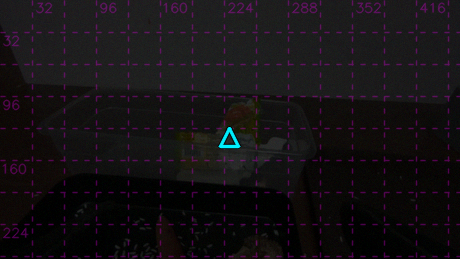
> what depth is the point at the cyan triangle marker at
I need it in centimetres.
32.4
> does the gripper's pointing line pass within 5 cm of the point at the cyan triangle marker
no
